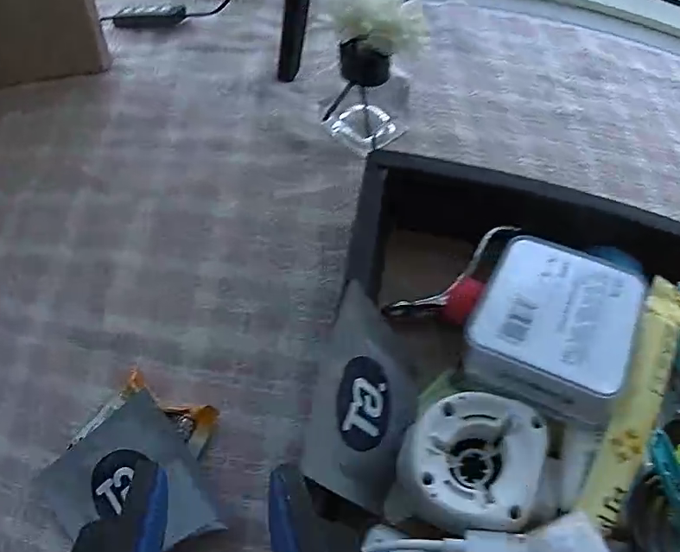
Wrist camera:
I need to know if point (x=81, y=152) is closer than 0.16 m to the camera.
No
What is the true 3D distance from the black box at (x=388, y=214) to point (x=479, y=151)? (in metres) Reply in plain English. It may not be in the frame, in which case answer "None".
Taking depth into account, the black box at (x=388, y=214) and point (x=479, y=151) are 0.099 m apart.
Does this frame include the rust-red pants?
No
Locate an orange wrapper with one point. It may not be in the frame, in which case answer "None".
(x=193, y=421)
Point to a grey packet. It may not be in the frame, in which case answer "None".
(x=357, y=407)
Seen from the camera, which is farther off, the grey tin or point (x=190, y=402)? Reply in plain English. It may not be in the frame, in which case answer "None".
Between the grey tin and point (x=190, y=402), the greater distance from the camera belongs to point (x=190, y=402).
